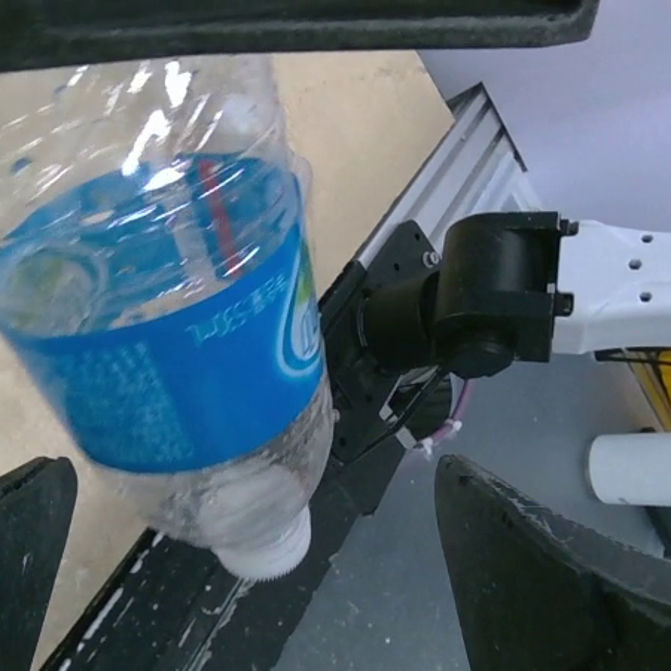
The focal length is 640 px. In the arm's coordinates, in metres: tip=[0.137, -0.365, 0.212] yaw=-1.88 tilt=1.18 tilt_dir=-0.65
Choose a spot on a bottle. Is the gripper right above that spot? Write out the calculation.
Bottle: pixel (137, 252)
Going straight down, the gripper lands at: (252, 467)
Gap right in the picture: about -0.047 m
Gap up in the picture: about 0.031 m
Picture right, in the arm's axes = (cos(yaw), sin(yaw)) = (cos(-1.88), sin(-1.88)) = (-0.304, -0.953)
Picture up, in the arm's axes = (-sin(yaw), cos(yaw)) = (0.953, -0.304)
Move = gap right * picture right + gap up * picture up = -0.047 * (-0.304, -0.953) + 0.031 * (0.953, -0.304) = (0.044, 0.035) m
New position = tip + move = (0.137, -0.365) + (0.044, 0.035) = (0.181, -0.330) m
Distance to move = sqrt(0.044^2 + 0.035^2) = 0.056 m
Lined up (within 0.02 m)? 0.056 >= 0.02, so no
